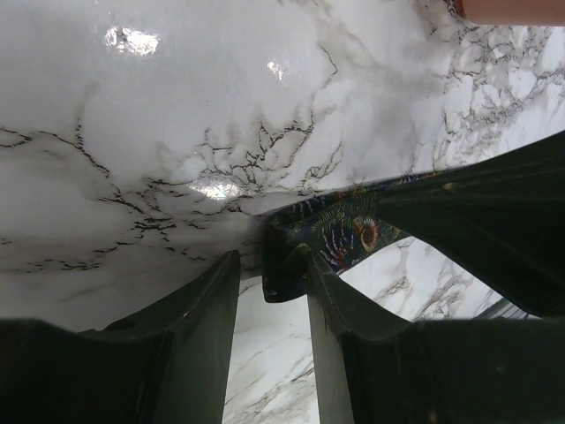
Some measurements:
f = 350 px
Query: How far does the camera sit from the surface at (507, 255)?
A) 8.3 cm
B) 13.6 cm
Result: B
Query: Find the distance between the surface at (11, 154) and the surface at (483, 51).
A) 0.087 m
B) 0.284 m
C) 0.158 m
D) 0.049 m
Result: B
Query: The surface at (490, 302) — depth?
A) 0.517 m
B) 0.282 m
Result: A
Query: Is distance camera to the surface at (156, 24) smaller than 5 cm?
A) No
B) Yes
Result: A
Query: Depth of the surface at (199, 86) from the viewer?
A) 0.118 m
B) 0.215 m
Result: A
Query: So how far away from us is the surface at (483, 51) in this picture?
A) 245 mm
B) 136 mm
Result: A
